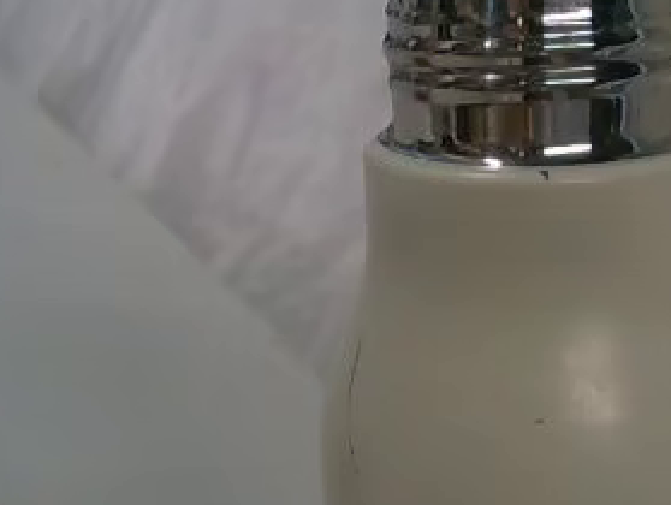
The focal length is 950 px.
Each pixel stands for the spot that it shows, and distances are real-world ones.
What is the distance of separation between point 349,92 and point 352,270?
0.115 metres

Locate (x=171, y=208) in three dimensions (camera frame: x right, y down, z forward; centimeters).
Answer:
(-11.6, -3.1, 72.4)

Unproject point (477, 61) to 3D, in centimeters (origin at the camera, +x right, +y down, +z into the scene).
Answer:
(1.7, -2.3, 11.6)

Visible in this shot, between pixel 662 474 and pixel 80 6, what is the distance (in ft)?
2.374

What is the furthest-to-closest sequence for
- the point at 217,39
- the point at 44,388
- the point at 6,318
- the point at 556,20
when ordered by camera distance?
the point at 217,39
the point at 6,318
the point at 44,388
the point at 556,20

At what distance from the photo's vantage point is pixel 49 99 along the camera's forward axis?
796 millimetres

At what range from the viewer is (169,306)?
1.905 feet

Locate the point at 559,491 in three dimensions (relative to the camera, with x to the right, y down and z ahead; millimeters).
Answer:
(28, 30, 115)

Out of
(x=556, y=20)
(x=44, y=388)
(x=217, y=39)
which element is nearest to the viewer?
(x=556, y=20)

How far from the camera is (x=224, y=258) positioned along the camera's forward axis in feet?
2.285

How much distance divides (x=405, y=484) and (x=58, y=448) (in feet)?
1.120

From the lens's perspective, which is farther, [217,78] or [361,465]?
[217,78]

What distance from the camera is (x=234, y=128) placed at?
2.243 ft

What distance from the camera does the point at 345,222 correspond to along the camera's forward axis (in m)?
0.631

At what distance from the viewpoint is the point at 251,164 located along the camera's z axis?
677 millimetres

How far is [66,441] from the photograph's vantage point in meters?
0.440

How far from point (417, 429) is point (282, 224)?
0.545 m

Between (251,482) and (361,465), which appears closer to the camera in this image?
(361,465)

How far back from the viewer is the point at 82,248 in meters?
0.594

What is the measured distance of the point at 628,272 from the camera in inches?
4.51

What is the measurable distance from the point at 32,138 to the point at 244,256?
0.528ft

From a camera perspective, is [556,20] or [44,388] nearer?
[556,20]
